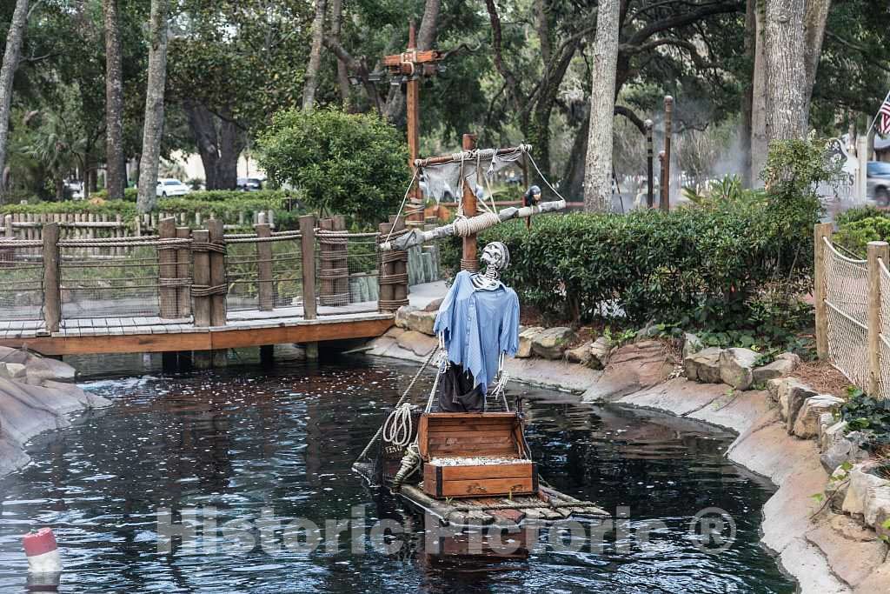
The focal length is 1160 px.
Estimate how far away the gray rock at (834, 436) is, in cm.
1026.6
